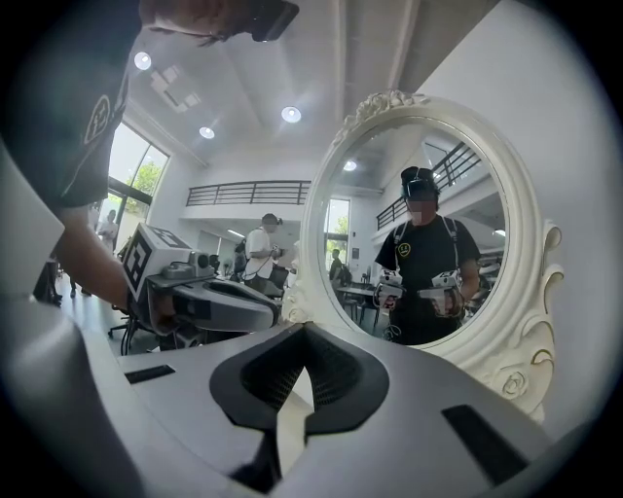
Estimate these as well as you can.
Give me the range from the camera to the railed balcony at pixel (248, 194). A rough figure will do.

3.5m

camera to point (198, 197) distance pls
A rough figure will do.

3.5m

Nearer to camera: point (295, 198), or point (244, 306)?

Point (244, 306)

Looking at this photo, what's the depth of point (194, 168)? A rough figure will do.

3.5m

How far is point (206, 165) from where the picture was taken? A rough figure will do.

3.7m

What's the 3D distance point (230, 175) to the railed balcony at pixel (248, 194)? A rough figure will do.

0.9m

